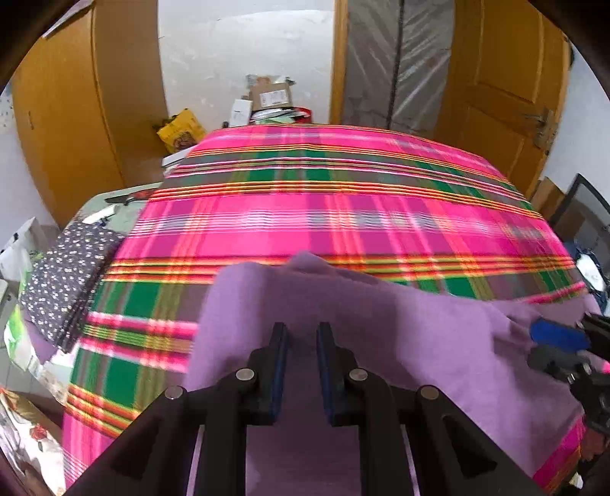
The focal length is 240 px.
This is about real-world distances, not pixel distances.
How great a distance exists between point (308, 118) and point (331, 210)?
993mm

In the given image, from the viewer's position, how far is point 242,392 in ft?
0.23

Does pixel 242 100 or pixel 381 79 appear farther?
pixel 381 79

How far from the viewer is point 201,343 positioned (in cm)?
12.6

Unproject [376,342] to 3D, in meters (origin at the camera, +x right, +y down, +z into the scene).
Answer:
(0.043, 0.044, 0.128)

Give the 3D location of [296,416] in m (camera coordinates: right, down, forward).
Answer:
(-0.003, 0.077, 0.103)

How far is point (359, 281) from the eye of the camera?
0.16m

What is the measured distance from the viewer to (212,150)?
36.9 centimetres

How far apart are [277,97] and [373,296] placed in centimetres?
116.7

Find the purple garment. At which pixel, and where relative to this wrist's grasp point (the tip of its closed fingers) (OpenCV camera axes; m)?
(381, 324), offset (0.048, 0.000, 0.002)

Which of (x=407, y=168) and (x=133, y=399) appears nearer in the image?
(x=133, y=399)

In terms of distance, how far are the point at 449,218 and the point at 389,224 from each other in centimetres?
10.0

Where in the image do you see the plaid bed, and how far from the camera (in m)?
(343, 214), 0.247 m

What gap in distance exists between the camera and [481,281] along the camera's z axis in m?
0.19

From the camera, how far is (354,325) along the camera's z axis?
13.3 centimetres

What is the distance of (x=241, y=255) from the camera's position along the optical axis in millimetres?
206

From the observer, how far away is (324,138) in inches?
16.02

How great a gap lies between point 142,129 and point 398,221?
123.5 cm

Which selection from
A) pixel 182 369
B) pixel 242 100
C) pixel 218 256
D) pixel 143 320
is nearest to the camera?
pixel 182 369
